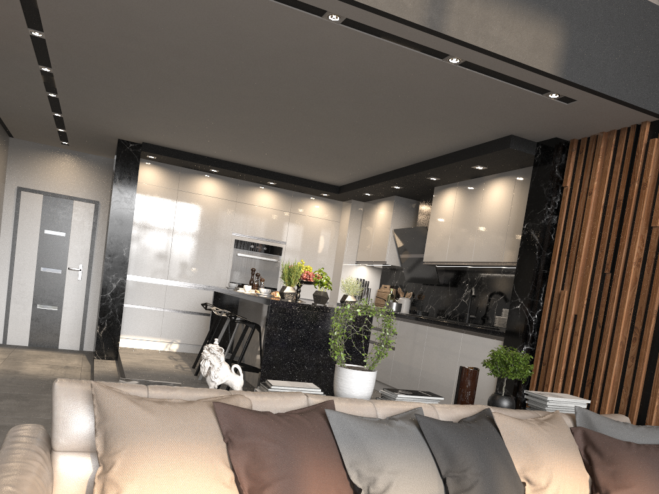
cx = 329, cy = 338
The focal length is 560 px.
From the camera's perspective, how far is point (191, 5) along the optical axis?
2947 millimetres

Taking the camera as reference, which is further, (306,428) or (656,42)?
(656,42)

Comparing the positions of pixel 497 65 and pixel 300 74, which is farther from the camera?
pixel 300 74

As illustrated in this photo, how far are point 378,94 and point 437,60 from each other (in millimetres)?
718

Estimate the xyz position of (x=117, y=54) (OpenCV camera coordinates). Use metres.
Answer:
(-1.42, -1.91, 3.78)

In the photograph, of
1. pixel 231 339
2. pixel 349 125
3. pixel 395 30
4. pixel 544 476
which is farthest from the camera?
pixel 231 339

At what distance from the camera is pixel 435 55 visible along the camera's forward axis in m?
3.14

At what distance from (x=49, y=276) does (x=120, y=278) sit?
1611 millimetres

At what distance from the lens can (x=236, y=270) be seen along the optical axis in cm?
737

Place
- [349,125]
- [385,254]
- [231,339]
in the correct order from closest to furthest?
[349,125] < [231,339] < [385,254]

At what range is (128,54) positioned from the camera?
377 cm

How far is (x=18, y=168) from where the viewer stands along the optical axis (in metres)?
7.22

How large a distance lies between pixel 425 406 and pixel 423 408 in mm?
16

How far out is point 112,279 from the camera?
6.51 metres

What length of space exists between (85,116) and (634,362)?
533cm

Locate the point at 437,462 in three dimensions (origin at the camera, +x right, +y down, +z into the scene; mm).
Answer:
(438, 502, 2290)

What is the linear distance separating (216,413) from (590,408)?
283 centimetres

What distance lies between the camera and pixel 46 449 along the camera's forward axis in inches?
77.2

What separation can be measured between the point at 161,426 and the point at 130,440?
109 millimetres

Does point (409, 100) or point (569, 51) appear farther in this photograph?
point (409, 100)

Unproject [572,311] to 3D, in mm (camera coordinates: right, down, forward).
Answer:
(1742, -194, 4038)

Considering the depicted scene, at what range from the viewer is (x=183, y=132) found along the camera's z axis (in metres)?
5.66

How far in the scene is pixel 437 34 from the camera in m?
2.88
